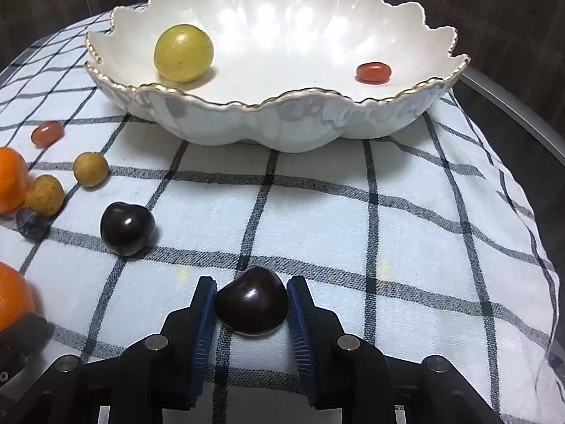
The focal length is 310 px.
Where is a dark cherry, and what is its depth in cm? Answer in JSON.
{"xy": [253, 305], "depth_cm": 10.8}
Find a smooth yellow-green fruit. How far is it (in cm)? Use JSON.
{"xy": [185, 50], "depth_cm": 20.2}
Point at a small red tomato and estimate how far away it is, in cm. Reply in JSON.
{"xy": [369, 72], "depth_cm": 21.7}
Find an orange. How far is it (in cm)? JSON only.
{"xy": [3, 180], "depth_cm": 14.3}
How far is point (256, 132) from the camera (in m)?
0.14
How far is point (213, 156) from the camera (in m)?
0.19
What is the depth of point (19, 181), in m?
0.15
